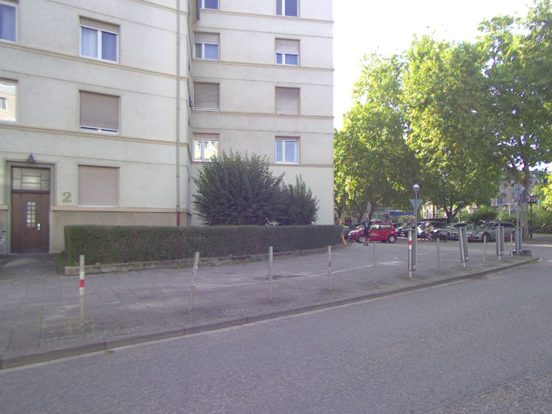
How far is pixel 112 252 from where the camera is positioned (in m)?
10.4

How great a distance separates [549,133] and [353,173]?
24.9 m

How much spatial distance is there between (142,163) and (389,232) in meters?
19.1

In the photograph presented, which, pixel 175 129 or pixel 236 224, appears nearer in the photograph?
pixel 236 224

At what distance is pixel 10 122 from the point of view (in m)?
15.0

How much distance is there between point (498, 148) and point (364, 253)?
22.7m

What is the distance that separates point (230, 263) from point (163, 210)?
738 centimetres

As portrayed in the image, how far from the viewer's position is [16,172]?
15434mm

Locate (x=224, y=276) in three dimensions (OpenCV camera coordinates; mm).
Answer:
(-1213, 1586, 9250)

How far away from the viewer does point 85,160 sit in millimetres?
16285

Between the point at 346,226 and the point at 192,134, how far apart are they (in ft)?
53.7

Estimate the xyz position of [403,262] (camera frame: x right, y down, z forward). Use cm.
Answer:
(401, 168, 1220)

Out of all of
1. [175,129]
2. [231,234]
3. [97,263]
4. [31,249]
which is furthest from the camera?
[175,129]

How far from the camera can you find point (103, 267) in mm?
9967

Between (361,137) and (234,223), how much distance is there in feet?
119

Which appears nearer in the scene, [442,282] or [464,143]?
[442,282]

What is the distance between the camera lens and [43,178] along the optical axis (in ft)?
52.1

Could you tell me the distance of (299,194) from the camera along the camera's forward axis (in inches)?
767

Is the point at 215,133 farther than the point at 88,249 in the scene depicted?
Yes

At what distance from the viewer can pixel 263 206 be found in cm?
1542

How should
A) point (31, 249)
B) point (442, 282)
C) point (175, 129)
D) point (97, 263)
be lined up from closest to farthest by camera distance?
1. point (442, 282)
2. point (97, 263)
3. point (31, 249)
4. point (175, 129)

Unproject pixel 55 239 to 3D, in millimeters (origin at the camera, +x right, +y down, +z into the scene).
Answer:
(-8872, 1259, 15632)

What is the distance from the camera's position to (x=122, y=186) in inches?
670
